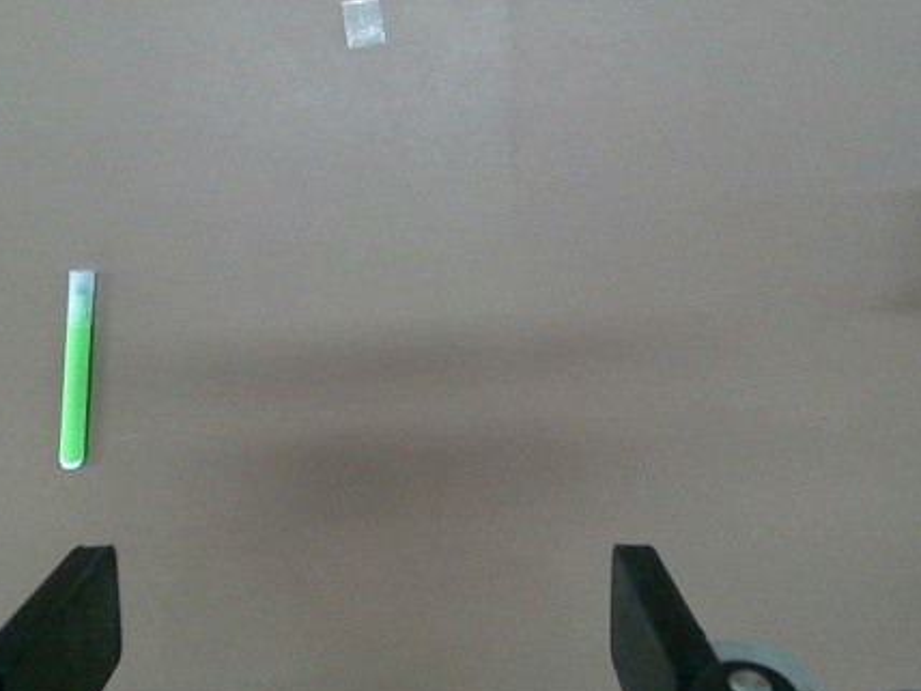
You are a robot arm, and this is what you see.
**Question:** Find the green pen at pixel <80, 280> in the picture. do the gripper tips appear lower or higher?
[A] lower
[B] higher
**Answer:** [A] lower

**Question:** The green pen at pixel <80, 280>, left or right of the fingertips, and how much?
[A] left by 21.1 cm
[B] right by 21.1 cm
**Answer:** [A] left by 21.1 cm

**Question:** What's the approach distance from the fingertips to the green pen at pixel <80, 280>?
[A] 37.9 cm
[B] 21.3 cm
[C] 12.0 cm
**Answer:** [A] 37.9 cm

